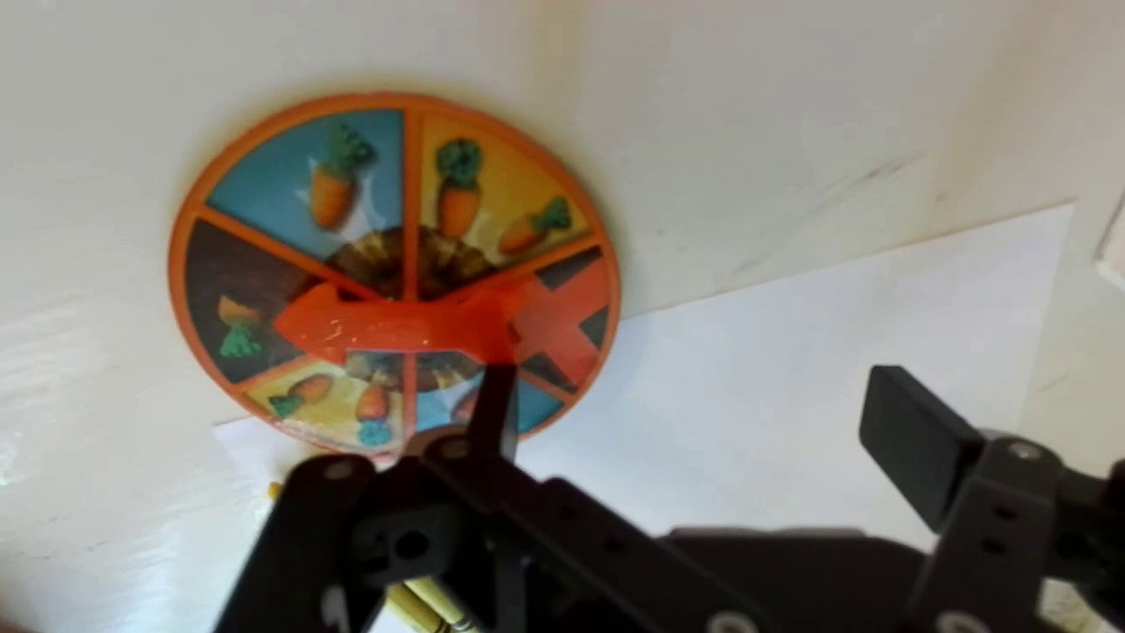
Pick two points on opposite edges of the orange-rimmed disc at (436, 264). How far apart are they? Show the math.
Actual size ≈ 9.5 cm
Opposite edges: (173, 305), (607, 238)
Size in the image = √((607 − 173)² + (305 − 238)²) = 439 px
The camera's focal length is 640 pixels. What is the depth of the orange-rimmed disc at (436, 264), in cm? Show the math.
Distance from the camera = focal length × actual size ÷ size in the image = 640 × 9.5 ÷ 439 = 13.8 cm
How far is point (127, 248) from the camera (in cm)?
13.2
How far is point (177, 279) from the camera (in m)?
0.136
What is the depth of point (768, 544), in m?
0.094
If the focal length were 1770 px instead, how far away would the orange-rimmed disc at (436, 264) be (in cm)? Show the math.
Distance from the camera = focal length × actual size ÷ size in the image = 1770 × 9.5 ÷ 439 = 38.3 cm
